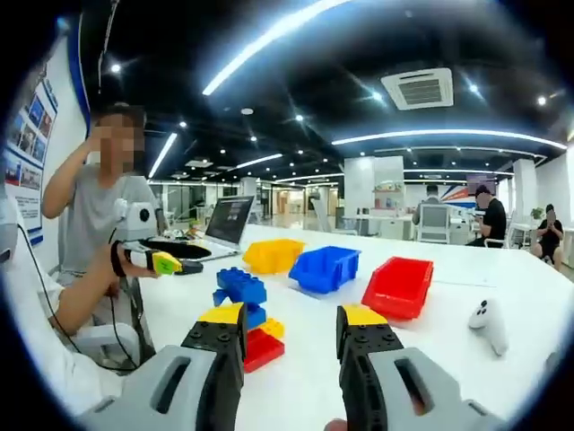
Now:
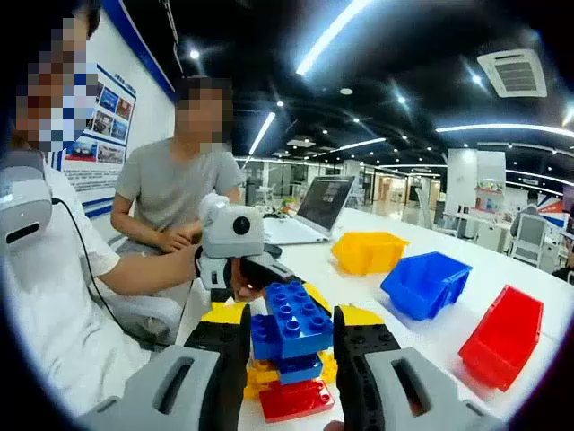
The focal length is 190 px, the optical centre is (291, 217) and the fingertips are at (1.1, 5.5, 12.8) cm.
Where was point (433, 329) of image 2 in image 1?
[340, 297]
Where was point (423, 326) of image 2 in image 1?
[331, 296]
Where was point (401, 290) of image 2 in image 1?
[306, 276]
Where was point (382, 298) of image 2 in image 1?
[292, 284]
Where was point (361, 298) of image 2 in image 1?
[277, 288]
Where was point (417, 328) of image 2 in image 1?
[326, 298]
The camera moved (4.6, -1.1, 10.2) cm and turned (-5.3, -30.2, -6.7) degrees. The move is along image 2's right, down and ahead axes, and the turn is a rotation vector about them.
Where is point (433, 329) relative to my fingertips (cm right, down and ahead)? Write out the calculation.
In image 1: (340, 297)
Lens distortion: too large to triangulate
Depth by eye: about 19.3 cm
Right of the camera: about 22.4 cm
Down from the camera: about 17.7 cm
From the fingertips = (right, down, depth) - fingertips = (22.4, 17.7, 19.3) - (1.1, 5.5, 12.8) = (21.3, 12.2, 6.5) cm
If I closed now, would that point be between the fingertips? no
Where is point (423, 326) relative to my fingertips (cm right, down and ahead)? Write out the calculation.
In image 1: (331, 296)
Lens distortion: too large to triangulate
Depth by eye: about 20.8 cm
Right of the camera: about 21.1 cm
Down from the camera: about 17.4 cm
From the fingertips = (right, down, depth) - fingertips = (21.1, 17.4, 20.8) - (1.1, 5.5, 12.8) = (20.0, 11.9, 8.0) cm
If I closed now, would that point be between the fingertips? no
